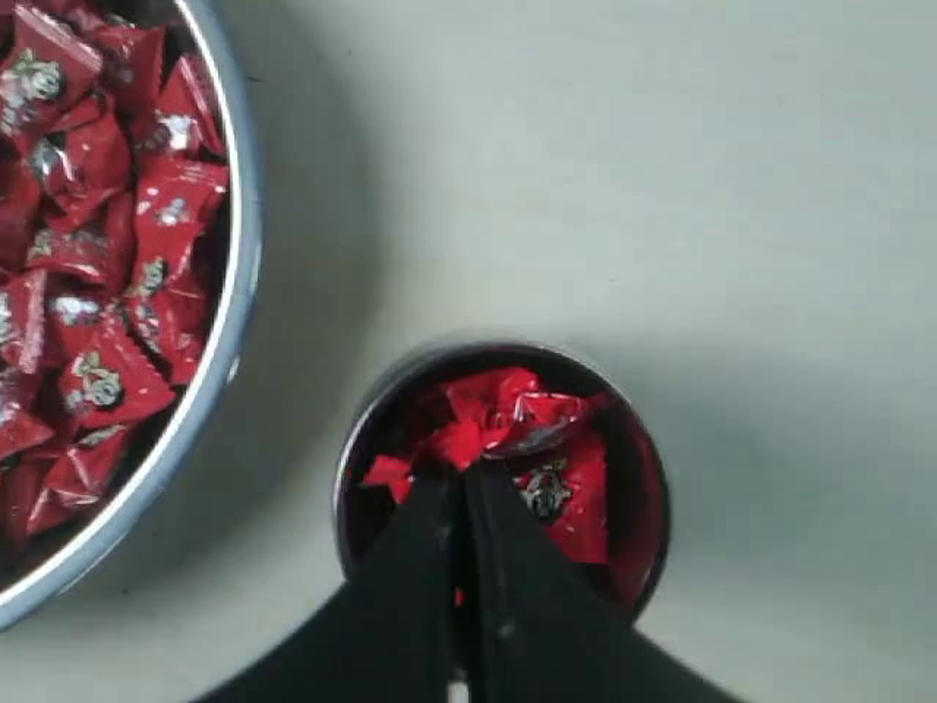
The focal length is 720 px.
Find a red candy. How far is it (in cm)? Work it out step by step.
Position in the image: (109, 387)
Opposite edges: (84, 351), (134, 421)
Span in the image = sqrt((134 - 84)**2 + (421 - 351)**2) = 86 px
Actual span ~ 2.3 cm
Depth = focal length * actual span / span in the image = 720 * 2.3 / 86 = 19.3 cm
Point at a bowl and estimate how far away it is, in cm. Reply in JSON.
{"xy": [63, 557], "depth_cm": 17.5}
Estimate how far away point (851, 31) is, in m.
0.228
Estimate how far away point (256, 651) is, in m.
0.212
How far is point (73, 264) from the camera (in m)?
0.200
